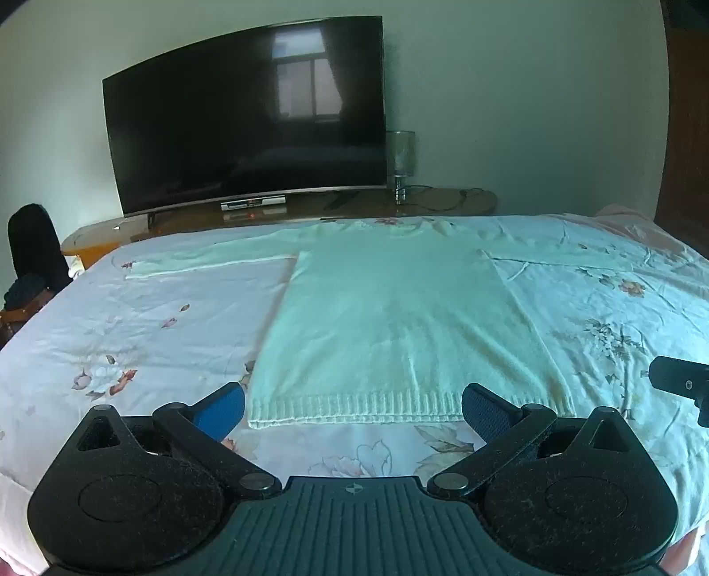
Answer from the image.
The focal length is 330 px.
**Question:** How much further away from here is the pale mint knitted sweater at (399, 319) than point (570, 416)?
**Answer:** 159mm

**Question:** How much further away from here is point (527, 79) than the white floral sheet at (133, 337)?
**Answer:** 686mm

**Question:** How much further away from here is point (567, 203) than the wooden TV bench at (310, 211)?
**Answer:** 241mm

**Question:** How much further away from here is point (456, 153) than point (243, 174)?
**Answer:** 178mm

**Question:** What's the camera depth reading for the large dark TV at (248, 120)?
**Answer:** 1031mm

